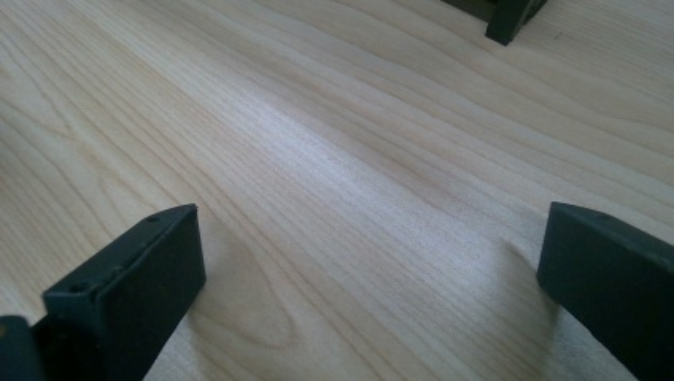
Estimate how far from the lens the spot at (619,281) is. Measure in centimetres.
6.3 centimetres
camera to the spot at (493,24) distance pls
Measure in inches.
5.3 inches
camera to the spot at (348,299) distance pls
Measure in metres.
0.093 metres
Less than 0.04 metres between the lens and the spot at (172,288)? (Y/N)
N
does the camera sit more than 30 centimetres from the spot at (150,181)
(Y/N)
N
